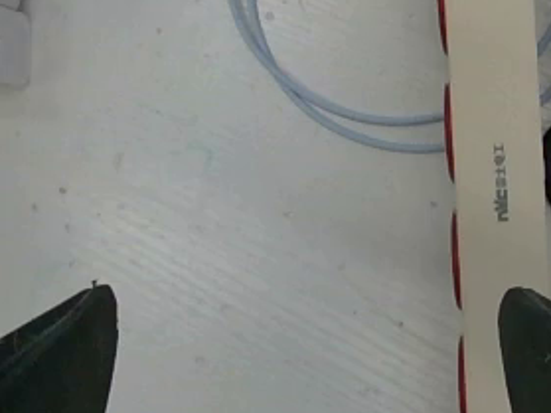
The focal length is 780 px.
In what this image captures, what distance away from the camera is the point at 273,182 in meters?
0.315

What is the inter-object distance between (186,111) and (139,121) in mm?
22

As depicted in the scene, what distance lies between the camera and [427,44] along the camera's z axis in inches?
11.70

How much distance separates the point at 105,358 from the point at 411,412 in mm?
187

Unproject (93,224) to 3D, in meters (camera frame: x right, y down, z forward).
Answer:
(-0.077, 0.008, 0.337)

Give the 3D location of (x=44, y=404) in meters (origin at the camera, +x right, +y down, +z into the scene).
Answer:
(-0.033, 0.028, 0.112)

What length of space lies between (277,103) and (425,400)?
13.1 centimetres

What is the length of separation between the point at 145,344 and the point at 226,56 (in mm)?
125

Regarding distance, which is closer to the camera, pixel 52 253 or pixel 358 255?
pixel 358 255

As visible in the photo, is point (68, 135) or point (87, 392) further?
point (68, 135)

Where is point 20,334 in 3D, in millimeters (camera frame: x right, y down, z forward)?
(-39, 19, 119)

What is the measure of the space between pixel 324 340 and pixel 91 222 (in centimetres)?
11.2

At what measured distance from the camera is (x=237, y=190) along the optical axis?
31.9 centimetres

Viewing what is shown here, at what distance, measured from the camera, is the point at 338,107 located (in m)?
0.306

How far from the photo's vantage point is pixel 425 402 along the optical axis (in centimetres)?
30.0

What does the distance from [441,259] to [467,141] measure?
0.065m

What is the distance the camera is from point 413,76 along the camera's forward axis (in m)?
0.299

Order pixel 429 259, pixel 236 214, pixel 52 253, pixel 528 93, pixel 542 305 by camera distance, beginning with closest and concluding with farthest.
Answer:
pixel 542 305
pixel 528 93
pixel 429 259
pixel 236 214
pixel 52 253

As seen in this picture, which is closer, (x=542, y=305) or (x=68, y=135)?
(x=542, y=305)

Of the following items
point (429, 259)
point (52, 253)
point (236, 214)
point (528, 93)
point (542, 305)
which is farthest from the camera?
point (52, 253)

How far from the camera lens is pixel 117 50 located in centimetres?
33.2

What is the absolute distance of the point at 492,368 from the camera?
24.7 cm

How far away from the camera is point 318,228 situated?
0.310 m
